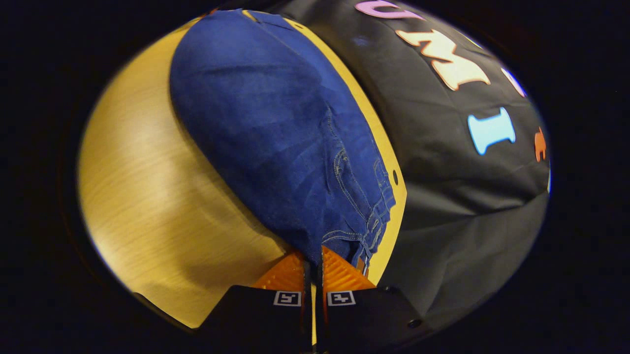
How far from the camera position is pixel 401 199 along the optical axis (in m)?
0.52

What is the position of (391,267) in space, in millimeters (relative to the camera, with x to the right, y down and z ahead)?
(376, 488, 605)

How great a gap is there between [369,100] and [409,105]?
168 millimetres

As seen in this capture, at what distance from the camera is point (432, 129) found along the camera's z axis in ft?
1.43

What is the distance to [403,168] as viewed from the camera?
0.63 metres

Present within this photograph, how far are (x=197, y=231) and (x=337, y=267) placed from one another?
0.10m

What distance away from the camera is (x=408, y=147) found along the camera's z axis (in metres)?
0.55

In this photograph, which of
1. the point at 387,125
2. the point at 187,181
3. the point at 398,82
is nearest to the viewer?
the point at 187,181

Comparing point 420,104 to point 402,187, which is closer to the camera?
point 420,104

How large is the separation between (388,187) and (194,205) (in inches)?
14.97

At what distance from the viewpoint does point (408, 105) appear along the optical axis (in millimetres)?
450

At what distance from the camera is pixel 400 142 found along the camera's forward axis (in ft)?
1.84

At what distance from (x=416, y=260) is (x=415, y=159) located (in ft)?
1.79

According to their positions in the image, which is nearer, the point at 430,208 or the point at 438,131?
the point at 438,131

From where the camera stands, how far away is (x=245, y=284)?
0.09 metres

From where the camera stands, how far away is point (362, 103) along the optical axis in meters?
0.44

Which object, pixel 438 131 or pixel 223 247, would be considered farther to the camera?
pixel 438 131

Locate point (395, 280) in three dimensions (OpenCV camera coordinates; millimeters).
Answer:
(371, 526, 514)

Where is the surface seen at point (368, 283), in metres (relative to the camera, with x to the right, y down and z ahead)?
(0.035, 0.077, 0.079)

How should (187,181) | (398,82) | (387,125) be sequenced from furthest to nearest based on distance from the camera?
1. (387,125)
2. (398,82)
3. (187,181)

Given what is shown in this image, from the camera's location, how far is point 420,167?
1.886ft

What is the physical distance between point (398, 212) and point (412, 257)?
389mm

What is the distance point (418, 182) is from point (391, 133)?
293 mm
